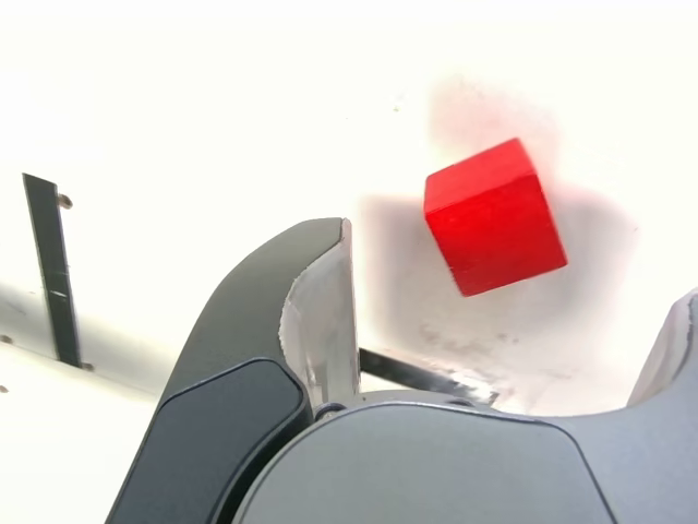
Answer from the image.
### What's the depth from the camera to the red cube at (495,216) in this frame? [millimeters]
About 149 mm from the camera.

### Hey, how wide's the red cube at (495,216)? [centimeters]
Best guess: 4.0 cm.

